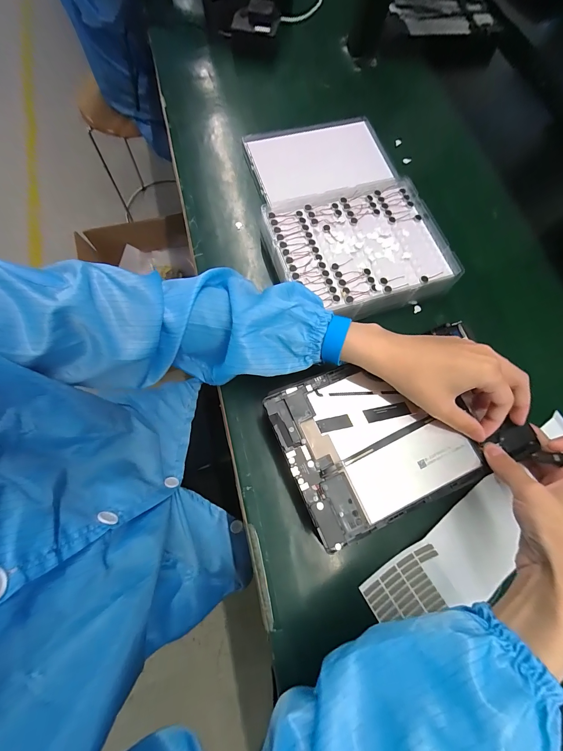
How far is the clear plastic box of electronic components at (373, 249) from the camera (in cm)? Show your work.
Endpoints: (275, 271), (445, 238)
Real size ≈ 23.2 cm
Size in pixels = √((445 − 275)² + (271 − 238)²) = 173 px
Focal length ≈ 300 px
Distance = focal length × real size ÷ size in pixels = 300 × 23.2 ÷ 173 = 40.2 cm
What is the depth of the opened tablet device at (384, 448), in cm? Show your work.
Endpoints: (315, 529), (529, 423)
Real size ≈ 24.0 cm
Size in pixels = √((529 − 315)² + (529 − 423)²) = 239 px
Distance = focal length × real size ÷ size in pixels = 300 × 24.0 ÷ 239 = 30.1 cm
